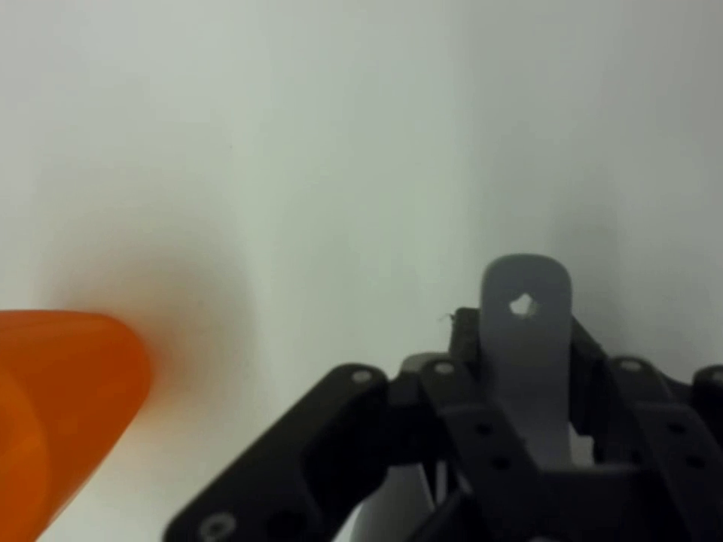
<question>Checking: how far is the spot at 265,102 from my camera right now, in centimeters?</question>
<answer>22.1 centimeters</answer>
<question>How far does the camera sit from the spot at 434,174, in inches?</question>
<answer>8.5 inches</answer>
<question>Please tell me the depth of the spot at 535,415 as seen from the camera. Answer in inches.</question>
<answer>5.9 inches</answer>
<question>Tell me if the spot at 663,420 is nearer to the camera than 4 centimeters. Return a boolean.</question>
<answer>false</answer>
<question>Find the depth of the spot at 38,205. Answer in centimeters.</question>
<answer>23.8 centimeters</answer>
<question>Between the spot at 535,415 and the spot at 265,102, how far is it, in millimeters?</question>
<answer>154 millimeters</answer>
